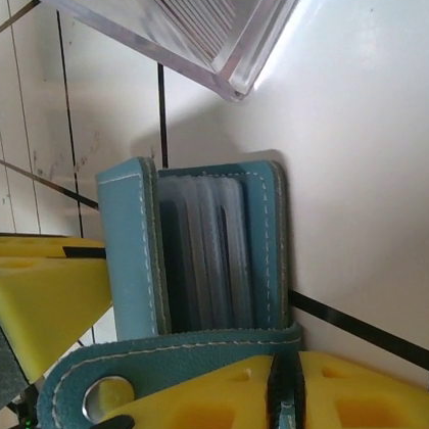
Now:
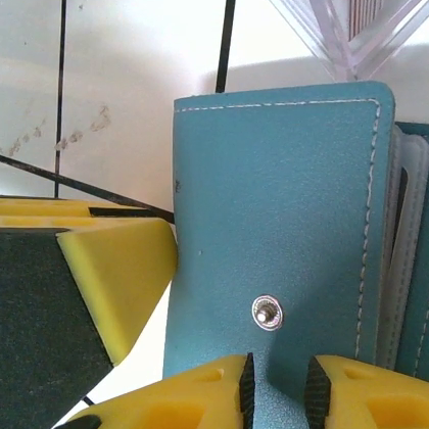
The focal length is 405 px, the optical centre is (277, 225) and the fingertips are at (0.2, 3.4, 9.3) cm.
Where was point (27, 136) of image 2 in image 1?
[56, 162]
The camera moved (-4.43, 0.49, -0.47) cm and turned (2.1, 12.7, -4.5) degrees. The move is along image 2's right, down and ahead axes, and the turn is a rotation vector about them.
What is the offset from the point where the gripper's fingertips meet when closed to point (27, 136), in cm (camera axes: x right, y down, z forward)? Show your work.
In image 1: (56, 162)
Lens distortion: small
Without the rotation = (56, 162) rotated by (-2.1, -12.7, 4.5) degrees = (-70, 144)
Shift in x = -70 − 27 = -97 px
Pixels from centre = -70 − 277 = -347 px
Depth = (focal length × move right − pixels from centre × move ahead) / shift = (405 × (-4.43) − (-347) × (-0.47)) / (-97) = (-1794.15 − 163.09) / (-97) = -1957.24 / (-97) = 20.2 cm
Right of the camera ≈ -12.7 cm
Down from the camera ≈ -4.5 cm
From the fingertips = (right, down, depth) − fingertips = (-12.7, -4.5, 20.2) − (0.2, 3.4, 9.3) = (-12.9, -7.9, 10.9) cm
Between the fingers? no
